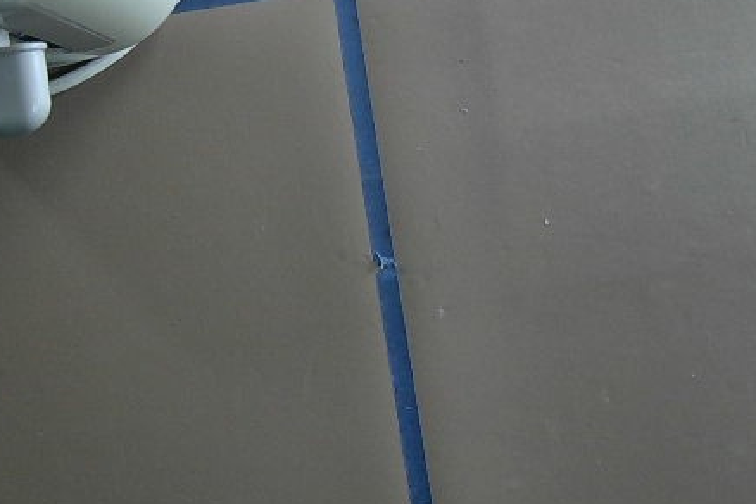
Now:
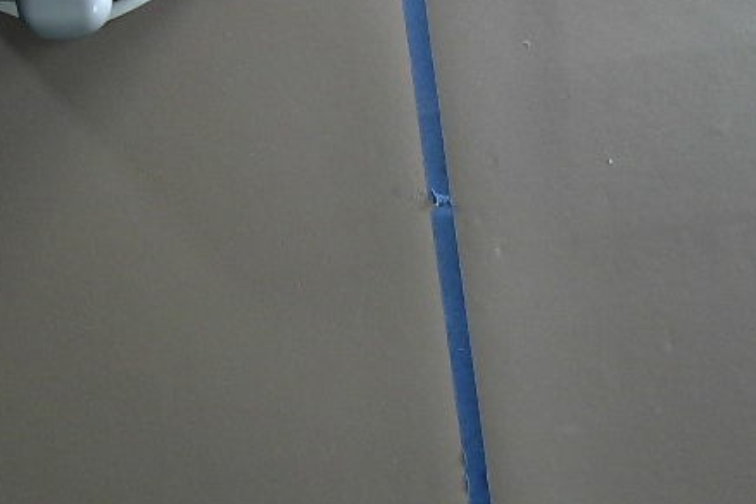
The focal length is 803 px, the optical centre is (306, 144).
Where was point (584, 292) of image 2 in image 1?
[525, 349]
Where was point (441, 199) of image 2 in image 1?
[385, 262]
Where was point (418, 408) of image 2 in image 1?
[367, 467]
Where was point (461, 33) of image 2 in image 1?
[402, 101]
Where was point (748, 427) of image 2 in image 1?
[684, 476]
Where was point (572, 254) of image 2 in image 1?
[512, 313]
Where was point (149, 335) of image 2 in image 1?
[101, 402]
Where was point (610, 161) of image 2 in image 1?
[546, 222]
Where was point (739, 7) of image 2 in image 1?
[665, 73]
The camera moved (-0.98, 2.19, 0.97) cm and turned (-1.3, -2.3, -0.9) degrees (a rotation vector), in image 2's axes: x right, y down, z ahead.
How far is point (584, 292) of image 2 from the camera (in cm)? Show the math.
Match in image 1: (525, 349)
Lens distortion: small
Corrected for the turn = (525, 349) rotated by (1.3, 2.3, 0.9) degrees = (556, 336)
Parallax in y = 336 − 292 = 44 px
Pixels from centre = 336 − 144 = 192 px
Depth = (focal length × move down − pixels from centre × move ahead) ÷ parallax = (803 × 2.19 − 192 × 0.97) ÷ 44 = (1758.57 − 186.24) ÷ 44 = 1572.33 ÷ 44 = 35.7 cm
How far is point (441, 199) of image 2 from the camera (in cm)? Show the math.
Match in image 1: (385, 262)
Lens distortion: small
Corrected for the turn = (385, 262) rotated by (1.3, 2.3, 0.9) degrees = (416, 245)
Parallax in y = 245 − 199 = 46 px
Pixels from centre = 245 − 144 = 101 px
Depth = (focal length × move down − pixels from centre × move ahead) ÷ parallax = (803 × 2.19 − 101 × 0.97) ÷ 46 = (1758.57 − 97.97) ÷ 46 = 1660.6 ÷ 46 = 36.1 cm
